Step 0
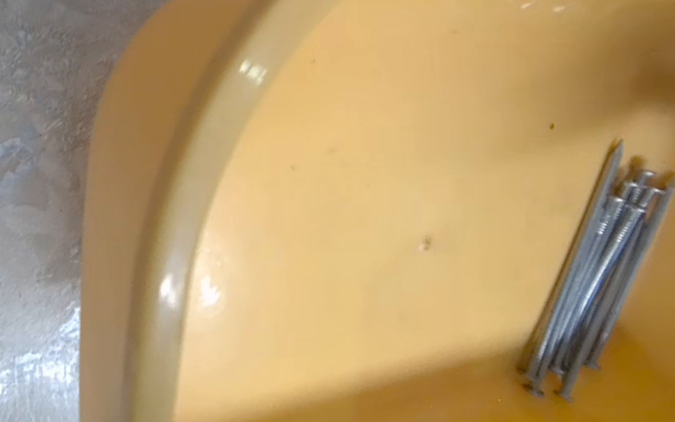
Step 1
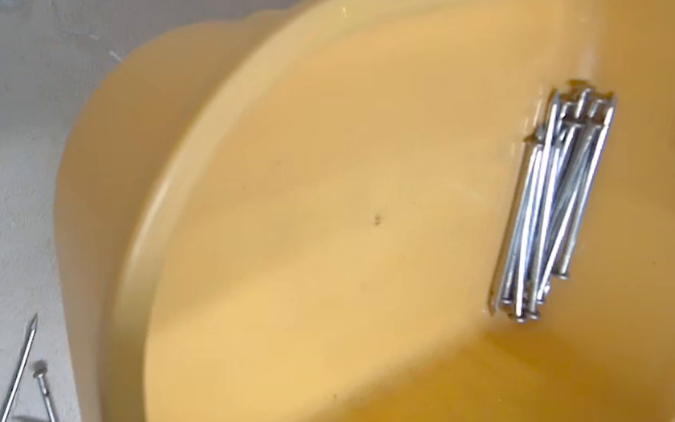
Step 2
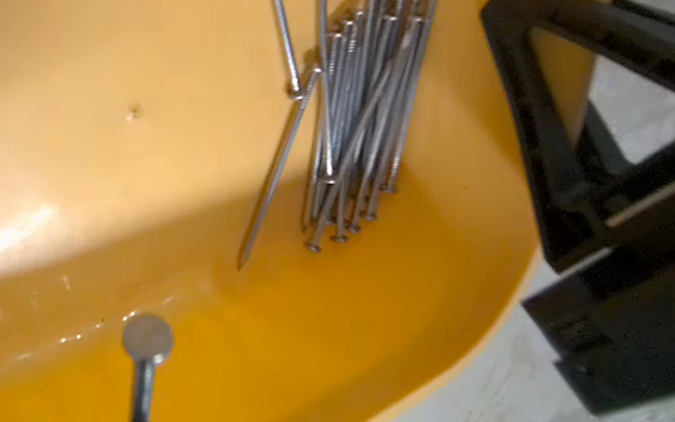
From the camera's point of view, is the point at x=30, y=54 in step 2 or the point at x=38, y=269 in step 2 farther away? the point at x=38, y=269 in step 2
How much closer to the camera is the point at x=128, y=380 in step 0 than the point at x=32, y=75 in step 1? 14.8 cm
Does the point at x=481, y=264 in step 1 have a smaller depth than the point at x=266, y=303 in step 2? no
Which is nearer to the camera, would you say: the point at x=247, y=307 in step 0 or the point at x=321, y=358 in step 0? the point at x=247, y=307 in step 0
